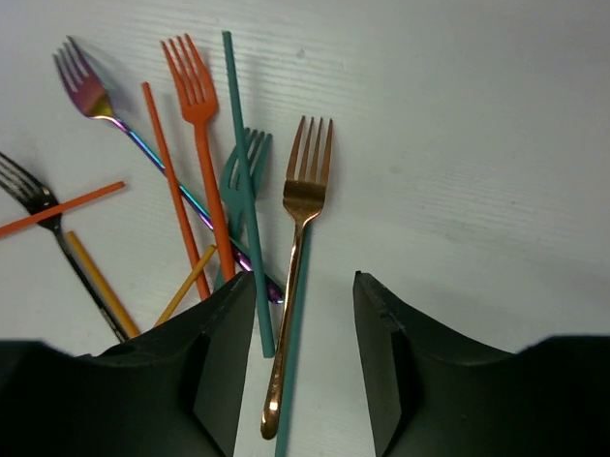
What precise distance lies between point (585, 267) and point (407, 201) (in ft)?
0.341

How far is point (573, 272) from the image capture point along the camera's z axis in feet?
0.693

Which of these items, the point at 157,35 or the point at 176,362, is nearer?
the point at 176,362

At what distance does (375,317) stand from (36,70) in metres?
0.265

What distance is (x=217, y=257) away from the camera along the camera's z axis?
24.1cm

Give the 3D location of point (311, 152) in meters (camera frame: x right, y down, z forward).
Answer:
(0.004, -0.044, 0.220)

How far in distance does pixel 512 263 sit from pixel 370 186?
92mm

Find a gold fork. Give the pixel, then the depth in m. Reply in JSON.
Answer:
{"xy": [307, 195], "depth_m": 0.214}

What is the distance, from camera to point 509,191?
0.686 ft

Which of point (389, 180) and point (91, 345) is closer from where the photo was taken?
point (389, 180)

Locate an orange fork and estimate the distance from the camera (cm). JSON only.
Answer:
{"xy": [199, 122], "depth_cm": 22.4}

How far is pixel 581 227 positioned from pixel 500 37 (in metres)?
0.111

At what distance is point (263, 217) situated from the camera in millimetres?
233

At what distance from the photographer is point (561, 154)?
20.2 cm

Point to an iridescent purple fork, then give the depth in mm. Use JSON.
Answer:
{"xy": [83, 88], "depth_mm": 223}

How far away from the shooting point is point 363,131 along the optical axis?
216 millimetres

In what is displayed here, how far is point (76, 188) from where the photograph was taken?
0.813 ft

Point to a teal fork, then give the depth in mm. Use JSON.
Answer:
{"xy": [259, 146], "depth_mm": 224}

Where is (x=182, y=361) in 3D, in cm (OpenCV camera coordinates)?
(-2.1, 2.3, 6.6)

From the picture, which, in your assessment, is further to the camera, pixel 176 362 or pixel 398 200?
pixel 398 200

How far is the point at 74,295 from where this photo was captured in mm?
261
